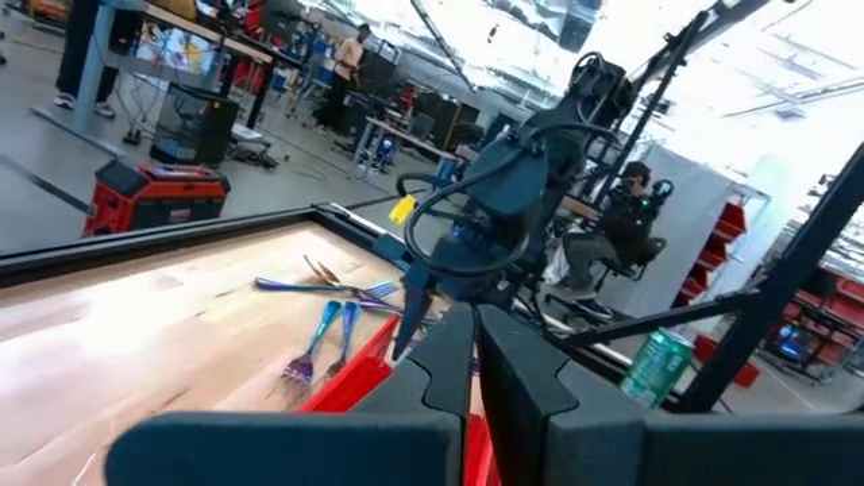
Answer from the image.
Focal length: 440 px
Before approaching the fork seen at (299,371), the arm must first move 13.8 centimeters to the left and 19.3 centimeters down.
The distance from the camera to the fork seen at (299,371) comes out to 40.8 centimeters.
